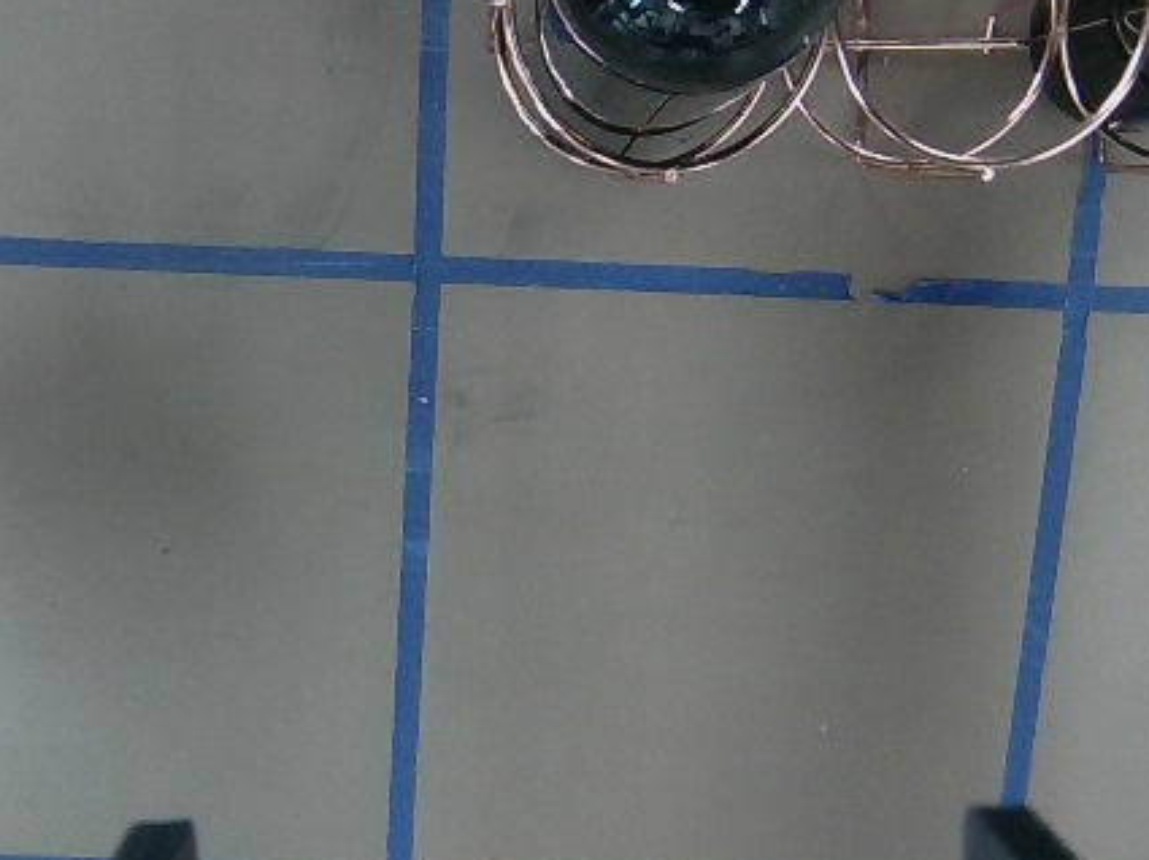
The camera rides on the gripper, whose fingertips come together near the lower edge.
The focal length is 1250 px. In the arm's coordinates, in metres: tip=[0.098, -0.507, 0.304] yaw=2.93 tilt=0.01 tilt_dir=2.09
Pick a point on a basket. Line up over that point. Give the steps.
Basket: pixel (904, 28)
Where the gripper would land: (507, 455)
Gap right in the image: about 0.141 m
Gap up in the image: about 0.150 m
Image right, in the arm's axes = (cos(yaw), sin(yaw)) = (cos(2.93), sin(2.93)) = (-0.978, 0.210)
Image up, in the arm's axes = (-sin(yaw), cos(yaw)) = (-0.210, -0.978)
Move = gap right * image right + gap up * image up = 0.141 * (-0.978, 0.210) + 0.150 * (-0.210, -0.978) = (-0.169, -0.117) m
Goal = tip + move = (0.098, -0.507) + (-0.169, -0.117) = (-0.071, -0.624) m
Length of the move = sqrt((-0.169)^2 + (-0.117)^2) = 0.206 m
Lined up already (within 0.02 m)? 0.206 >= 0.02, so no
